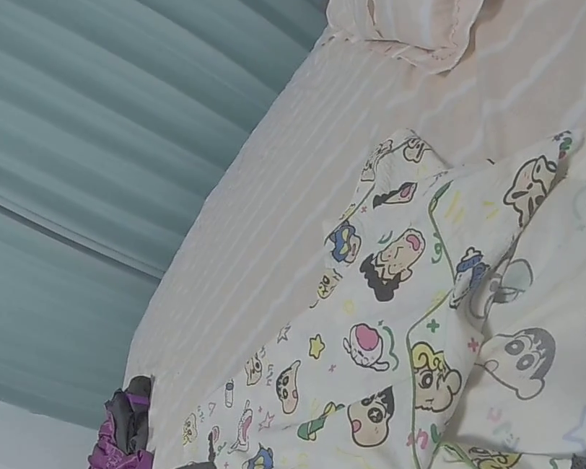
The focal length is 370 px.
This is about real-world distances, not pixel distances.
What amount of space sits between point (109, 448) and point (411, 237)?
2.903 feet

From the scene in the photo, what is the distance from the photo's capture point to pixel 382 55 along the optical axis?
1.819 feet

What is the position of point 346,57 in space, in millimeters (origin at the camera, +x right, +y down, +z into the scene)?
(94, -359, 724)

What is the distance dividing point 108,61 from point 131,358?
118.1 cm

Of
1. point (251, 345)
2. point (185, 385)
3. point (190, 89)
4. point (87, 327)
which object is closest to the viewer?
point (251, 345)

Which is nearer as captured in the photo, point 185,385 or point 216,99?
point 185,385

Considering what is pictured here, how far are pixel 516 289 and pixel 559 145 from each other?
0.299 ft

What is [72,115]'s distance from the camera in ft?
4.773

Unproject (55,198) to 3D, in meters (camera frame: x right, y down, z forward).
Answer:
(-1.075, -0.182, 1.607)

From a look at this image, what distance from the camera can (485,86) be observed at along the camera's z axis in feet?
0.997

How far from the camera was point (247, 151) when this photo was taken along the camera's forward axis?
1178 mm

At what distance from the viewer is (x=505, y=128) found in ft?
0.846

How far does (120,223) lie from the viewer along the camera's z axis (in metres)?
1.715

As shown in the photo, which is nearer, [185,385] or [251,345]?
[251,345]

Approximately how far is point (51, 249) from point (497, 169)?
2.009 metres

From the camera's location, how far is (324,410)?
0.285 metres

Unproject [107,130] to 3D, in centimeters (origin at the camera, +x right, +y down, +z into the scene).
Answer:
(-77.4, -43.0, 151.0)

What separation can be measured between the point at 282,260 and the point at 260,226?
0.585 ft

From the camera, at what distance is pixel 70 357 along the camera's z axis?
2.104 metres

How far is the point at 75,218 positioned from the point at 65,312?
2.006 feet

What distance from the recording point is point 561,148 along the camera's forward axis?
18.0 centimetres

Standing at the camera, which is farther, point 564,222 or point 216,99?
point 216,99

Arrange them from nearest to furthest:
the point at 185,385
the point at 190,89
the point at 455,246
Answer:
1. the point at 455,246
2. the point at 185,385
3. the point at 190,89
